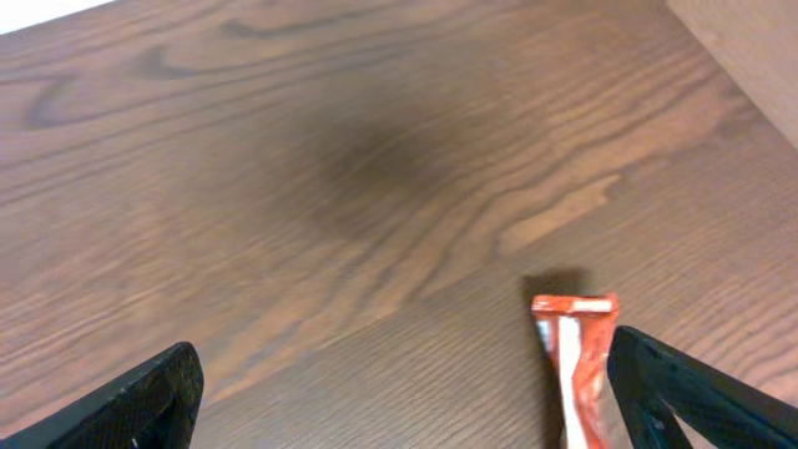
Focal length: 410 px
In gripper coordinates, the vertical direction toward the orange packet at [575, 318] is down.
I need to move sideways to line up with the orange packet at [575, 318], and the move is 11.5 cm to the right.
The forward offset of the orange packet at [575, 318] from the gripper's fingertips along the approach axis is 13.9 cm.
